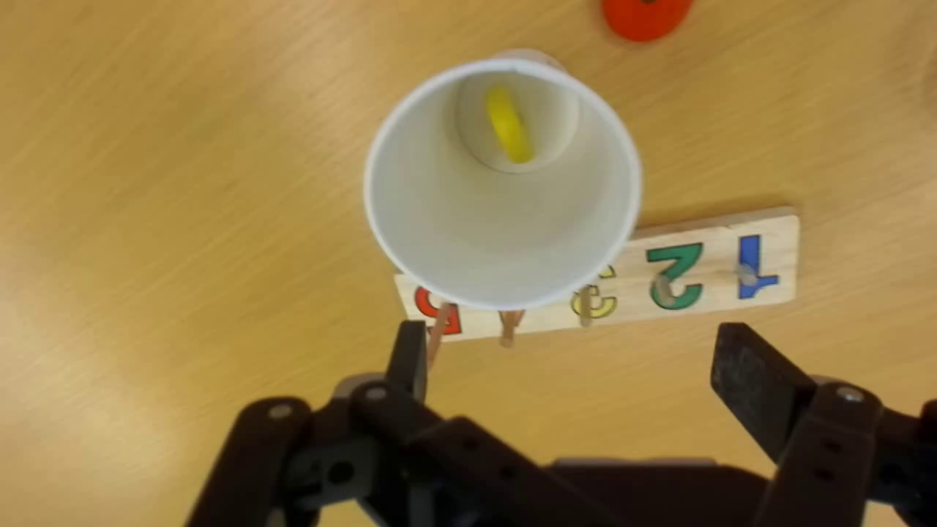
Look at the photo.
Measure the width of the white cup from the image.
Width-wise, the white cup comes in at 8.5 centimeters.
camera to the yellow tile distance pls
The depth of the yellow tile is 24.5 centimeters.
